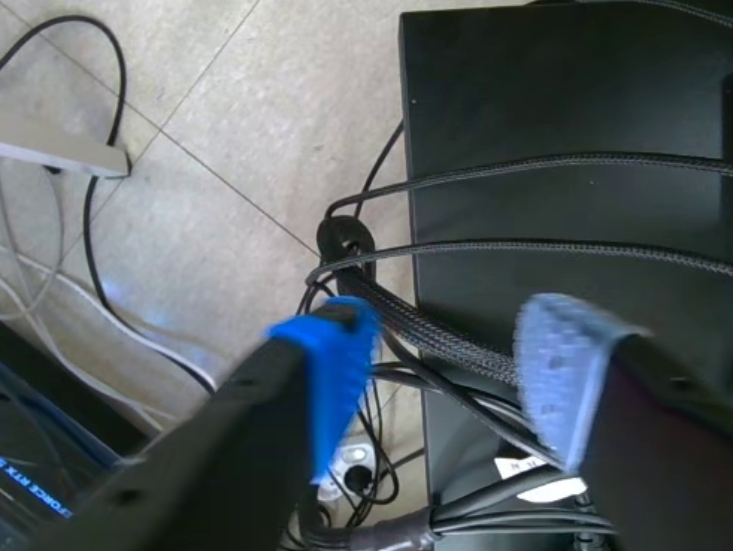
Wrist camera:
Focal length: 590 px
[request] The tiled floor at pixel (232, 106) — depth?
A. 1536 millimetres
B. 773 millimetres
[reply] B
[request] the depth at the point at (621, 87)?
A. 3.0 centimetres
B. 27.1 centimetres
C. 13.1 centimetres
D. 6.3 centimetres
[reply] B
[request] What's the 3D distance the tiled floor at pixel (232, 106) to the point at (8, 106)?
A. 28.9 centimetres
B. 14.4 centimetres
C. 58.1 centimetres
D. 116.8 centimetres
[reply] A
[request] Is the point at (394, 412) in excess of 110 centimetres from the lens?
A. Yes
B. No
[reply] B
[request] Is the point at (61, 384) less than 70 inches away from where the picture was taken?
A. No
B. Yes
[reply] B
